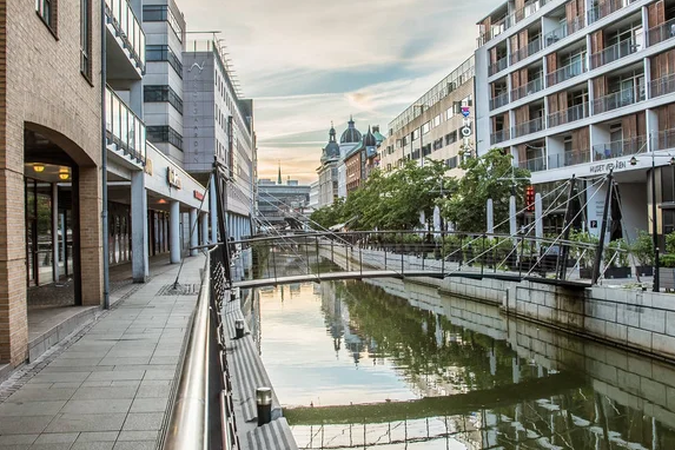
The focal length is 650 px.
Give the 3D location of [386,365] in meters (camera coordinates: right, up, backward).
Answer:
(1.29, -3.66, -16.97)

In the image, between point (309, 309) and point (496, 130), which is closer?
point (309, 309)

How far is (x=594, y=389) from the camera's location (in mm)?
14438

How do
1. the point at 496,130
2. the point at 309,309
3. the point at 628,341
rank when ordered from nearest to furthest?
the point at 628,341, the point at 309,309, the point at 496,130

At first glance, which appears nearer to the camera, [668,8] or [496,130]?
[668,8]

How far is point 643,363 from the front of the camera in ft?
51.1

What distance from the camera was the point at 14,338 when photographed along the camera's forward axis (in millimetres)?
8577

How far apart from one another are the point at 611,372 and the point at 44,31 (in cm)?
1399

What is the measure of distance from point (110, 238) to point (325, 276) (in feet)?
56.1

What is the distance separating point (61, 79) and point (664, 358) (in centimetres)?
1426

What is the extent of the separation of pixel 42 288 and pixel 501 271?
15.1 meters

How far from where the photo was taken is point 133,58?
2085 cm

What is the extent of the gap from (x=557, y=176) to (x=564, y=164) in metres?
0.84

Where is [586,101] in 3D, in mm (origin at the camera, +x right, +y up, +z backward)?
(14282, 7072, -37552)

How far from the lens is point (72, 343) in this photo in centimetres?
1087

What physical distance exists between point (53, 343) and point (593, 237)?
19825 mm

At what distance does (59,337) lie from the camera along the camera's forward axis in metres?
11.0

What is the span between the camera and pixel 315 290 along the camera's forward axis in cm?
3841

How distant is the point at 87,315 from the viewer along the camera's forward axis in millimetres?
13582

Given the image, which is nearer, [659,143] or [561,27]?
[659,143]

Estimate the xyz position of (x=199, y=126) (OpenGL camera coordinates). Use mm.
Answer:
(-11119, 7935, -52593)

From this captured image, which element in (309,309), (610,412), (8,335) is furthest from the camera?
(309,309)

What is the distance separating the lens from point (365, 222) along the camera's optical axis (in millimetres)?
65450
